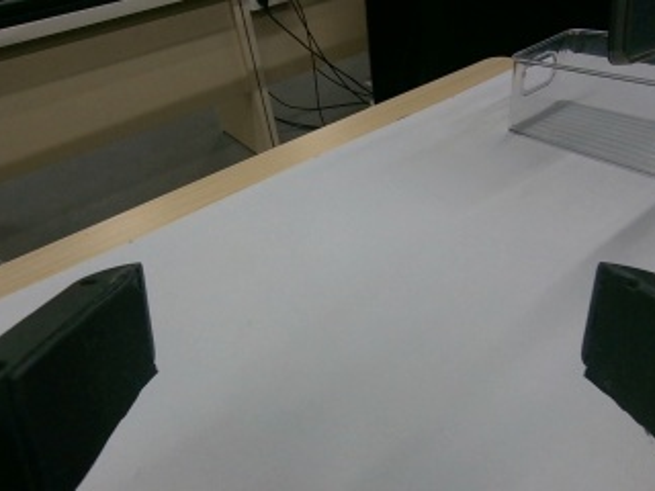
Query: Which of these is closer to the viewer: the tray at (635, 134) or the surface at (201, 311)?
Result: Should be the surface at (201, 311).
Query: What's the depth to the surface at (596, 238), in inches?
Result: That's 12.5 in.
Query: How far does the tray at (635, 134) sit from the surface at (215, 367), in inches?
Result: Looks like 15.9 in.
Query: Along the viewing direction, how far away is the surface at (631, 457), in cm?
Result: About 19.9 cm from the camera.
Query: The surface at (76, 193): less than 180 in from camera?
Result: yep
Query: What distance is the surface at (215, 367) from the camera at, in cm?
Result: The camera is 27.3 cm from the surface at (215, 367).
